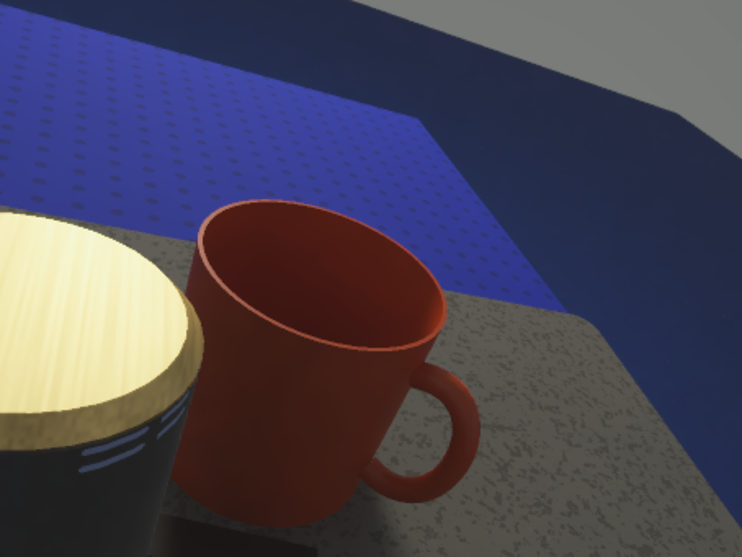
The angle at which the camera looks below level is 29 deg.
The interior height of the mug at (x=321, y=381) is 79 millimetres.
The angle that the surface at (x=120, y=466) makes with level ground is 90 deg.
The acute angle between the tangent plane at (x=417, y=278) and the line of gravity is 2 deg.
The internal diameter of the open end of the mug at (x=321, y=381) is 86 millimetres.
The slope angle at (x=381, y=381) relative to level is 89 deg.
